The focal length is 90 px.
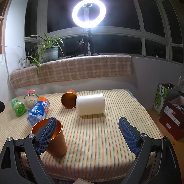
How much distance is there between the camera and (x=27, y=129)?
0.749 feet

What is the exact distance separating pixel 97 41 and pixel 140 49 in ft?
2.34

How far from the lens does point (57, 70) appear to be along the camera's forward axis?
1.590 ft

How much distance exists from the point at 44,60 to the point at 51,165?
64.0 centimetres

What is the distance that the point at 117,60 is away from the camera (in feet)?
1.56

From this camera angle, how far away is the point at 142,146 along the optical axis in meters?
0.06

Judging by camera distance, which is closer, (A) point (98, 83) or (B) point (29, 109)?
(B) point (29, 109)

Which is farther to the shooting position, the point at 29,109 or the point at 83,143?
the point at 29,109

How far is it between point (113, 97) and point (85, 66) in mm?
234

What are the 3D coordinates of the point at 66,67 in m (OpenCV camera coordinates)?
(-0.151, -0.143, 0.481)

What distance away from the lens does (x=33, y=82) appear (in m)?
0.51

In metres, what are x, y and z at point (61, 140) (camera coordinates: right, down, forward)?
(-0.059, 0.097, 0.148)

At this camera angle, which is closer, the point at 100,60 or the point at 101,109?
the point at 101,109

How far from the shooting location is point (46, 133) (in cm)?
7.6

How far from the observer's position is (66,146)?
0.570ft

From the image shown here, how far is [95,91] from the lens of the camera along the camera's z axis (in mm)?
492

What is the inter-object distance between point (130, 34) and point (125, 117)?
1.30 metres
